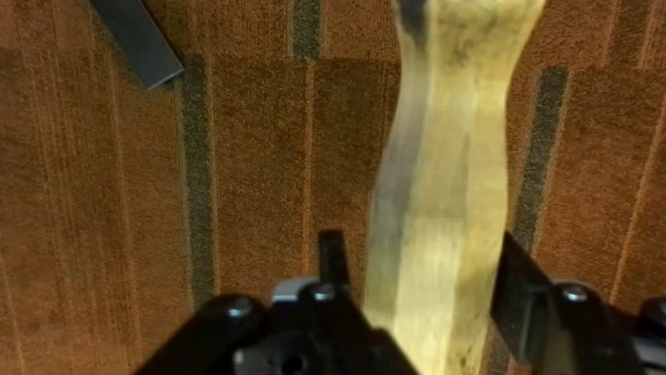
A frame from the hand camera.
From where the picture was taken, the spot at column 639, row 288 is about 44.5 in away.
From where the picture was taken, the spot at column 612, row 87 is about 38.7 in away.
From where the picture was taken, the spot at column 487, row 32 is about 4.6 in away.
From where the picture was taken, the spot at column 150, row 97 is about 38.4 in away.
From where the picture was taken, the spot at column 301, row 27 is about 37.0 in away.
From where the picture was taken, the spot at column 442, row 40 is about 4.7 in away.
